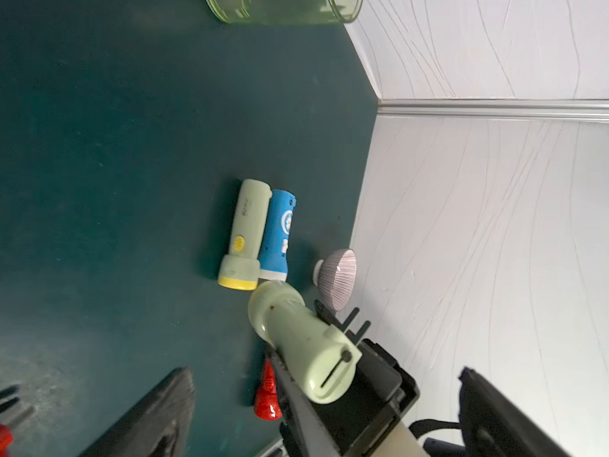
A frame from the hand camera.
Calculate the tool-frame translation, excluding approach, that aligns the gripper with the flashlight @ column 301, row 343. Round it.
Move 1 inch to the left and 3 inches down.
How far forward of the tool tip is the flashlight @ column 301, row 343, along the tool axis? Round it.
Still 3 inches.
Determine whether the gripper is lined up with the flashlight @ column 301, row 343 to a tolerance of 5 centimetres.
No.
